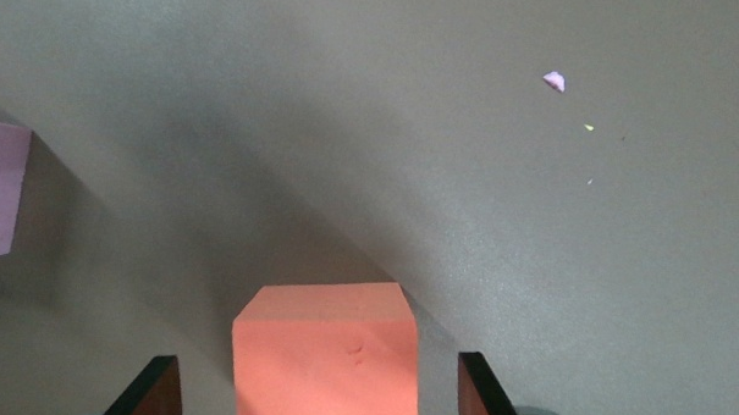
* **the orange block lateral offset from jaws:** right by 2 mm
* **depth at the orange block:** 160 mm
